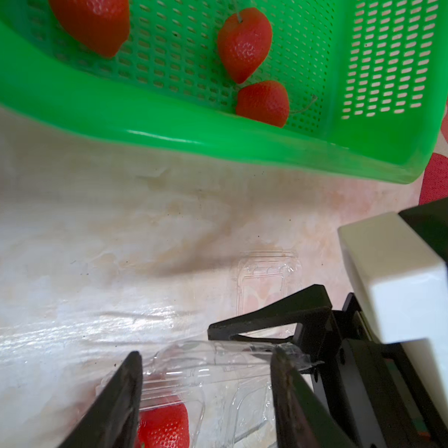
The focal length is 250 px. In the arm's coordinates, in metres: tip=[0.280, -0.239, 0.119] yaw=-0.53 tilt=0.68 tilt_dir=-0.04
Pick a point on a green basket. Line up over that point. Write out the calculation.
Green basket: at (367, 55)
Going straight down, the gripper lands at: (117, 274)
Offset right in the image ≈ 0.256 m
Offset up in the image ≈ 0.182 m
Image right, in the arm's axes = (cos(yaw), sin(yaw)) = (cos(-0.53), sin(-0.53)) = (0.863, -0.506)
Image up, in the arm's axes = (-sin(yaw), cos(yaw)) = (0.506, 0.863)
Move = offset right * image right + offset up * image up = 0.256 * (0.863, -0.506) + 0.182 * (0.506, 0.863) = (0.313, 0.028) m
New position = tip + move = (0.280, -0.239) + (0.313, 0.028) = (0.593, -0.211) m
Distance to move = sqrt(0.313^2 + 0.028^2) = 0.314 m
Lined up before the move (within 0.02 m)? 0.314 >= 0.02, so no
